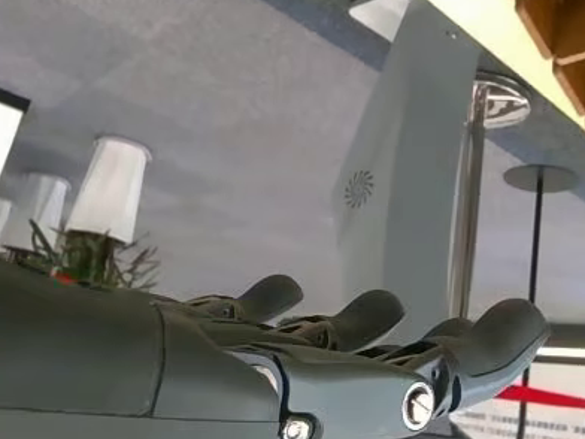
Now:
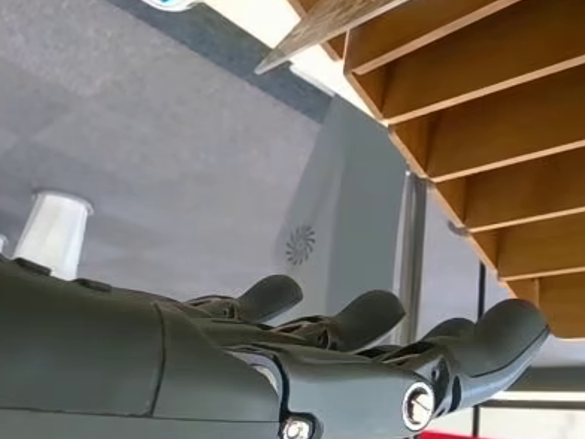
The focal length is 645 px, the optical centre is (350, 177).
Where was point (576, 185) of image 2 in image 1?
out of view
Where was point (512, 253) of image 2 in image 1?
out of view
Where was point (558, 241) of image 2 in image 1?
out of view
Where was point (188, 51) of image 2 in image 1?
out of view
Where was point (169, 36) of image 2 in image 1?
out of view
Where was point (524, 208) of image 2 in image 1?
out of view
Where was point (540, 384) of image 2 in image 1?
out of view
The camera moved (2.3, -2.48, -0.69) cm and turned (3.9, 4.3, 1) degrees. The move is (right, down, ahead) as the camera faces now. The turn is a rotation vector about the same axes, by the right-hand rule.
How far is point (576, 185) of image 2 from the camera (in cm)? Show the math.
Match in image 1: out of view, so can't triangulate
Depth ≈ 20.7 cm
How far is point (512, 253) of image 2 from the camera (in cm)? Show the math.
Match in image 1: out of view, so can't triangulate
Depth ≈ 24.0 cm
